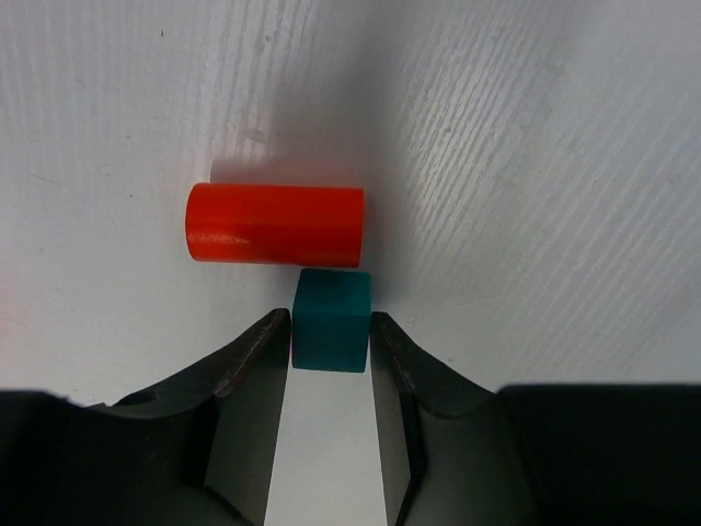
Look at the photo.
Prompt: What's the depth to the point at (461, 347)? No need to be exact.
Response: Maybe 17 centimeters.

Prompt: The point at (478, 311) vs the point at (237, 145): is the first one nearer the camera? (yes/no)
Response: No.

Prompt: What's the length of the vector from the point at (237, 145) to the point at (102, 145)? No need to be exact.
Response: My estimate is 4 centimeters.

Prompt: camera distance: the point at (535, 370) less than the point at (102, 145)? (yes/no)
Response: No.

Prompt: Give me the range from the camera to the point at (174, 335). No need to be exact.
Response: Roughly 17 centimeters.

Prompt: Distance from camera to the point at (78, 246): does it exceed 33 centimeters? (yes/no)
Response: No.

